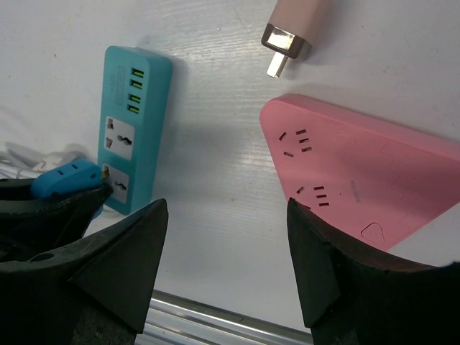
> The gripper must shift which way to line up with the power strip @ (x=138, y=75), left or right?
left
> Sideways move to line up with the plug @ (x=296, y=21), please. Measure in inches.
right: 1.6 in
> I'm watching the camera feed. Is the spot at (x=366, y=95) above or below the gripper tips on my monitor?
above
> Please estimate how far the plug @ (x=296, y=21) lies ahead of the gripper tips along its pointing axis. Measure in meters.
approx. 0.095 m
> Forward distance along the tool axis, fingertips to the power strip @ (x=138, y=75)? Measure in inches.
approx. 5.1 in
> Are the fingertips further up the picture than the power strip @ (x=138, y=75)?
no
